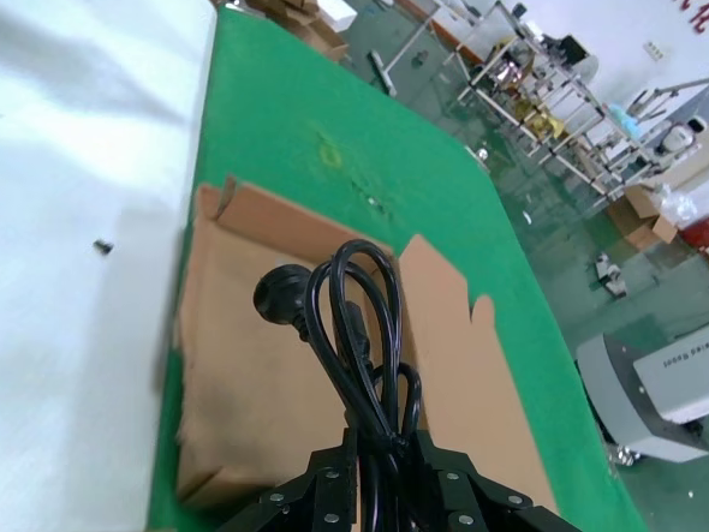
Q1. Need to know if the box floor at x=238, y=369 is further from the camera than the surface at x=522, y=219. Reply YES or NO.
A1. NO

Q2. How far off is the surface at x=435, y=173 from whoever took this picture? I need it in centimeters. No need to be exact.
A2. 82 centimeters

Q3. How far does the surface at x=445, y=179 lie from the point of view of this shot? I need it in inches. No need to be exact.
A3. 33 inches

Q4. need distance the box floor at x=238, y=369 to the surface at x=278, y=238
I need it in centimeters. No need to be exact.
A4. 14 centimeters

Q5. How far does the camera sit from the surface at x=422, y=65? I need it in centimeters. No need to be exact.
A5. 440 centimeters

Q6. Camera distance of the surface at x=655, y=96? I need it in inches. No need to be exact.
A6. 213 inches

